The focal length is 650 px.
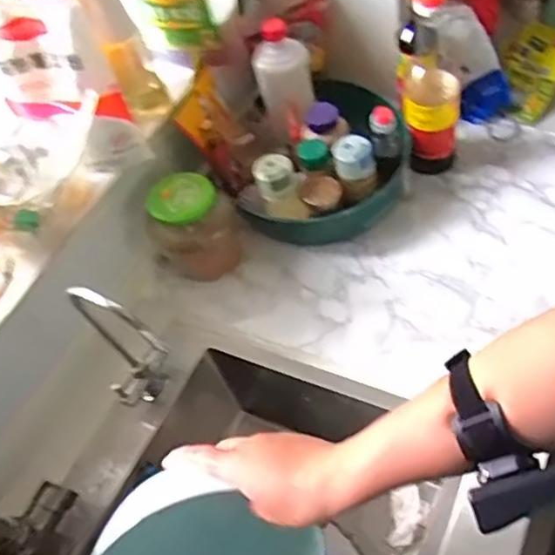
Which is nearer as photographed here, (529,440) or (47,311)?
(529,440)

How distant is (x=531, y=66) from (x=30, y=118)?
76.3 centimetres

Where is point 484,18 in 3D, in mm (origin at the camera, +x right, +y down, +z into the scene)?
(320, -397, 974)

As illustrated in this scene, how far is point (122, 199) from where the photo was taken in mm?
885

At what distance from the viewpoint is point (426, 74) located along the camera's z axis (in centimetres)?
90.5

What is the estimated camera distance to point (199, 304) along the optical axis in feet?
3.023

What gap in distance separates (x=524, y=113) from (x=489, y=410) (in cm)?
76.0

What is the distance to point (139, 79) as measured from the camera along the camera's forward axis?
91.1 cm

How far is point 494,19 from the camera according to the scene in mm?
979

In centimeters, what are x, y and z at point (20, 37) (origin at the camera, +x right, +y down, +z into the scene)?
(-26.6, -25.3, 75.4)

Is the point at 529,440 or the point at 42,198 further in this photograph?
the point at 42,198

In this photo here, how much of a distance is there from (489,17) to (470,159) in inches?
8.41

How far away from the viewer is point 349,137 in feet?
2.872

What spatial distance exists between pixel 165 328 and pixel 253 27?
1.655 feet

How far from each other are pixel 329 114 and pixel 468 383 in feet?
1.923

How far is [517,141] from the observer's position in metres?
1.004

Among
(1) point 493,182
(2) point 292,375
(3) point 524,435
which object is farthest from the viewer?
(1) point 493,182

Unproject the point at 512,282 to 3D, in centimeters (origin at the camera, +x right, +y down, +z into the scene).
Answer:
(32.5, 0.7, 85.5)

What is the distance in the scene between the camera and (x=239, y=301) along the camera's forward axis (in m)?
0.918

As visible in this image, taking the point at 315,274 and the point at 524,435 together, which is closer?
the point at 524,435

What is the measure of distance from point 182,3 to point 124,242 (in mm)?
322

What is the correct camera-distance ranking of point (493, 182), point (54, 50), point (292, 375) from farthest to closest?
point (493, 182) > point (292, 375) > point (54, 50)

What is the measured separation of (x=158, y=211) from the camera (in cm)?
85.6
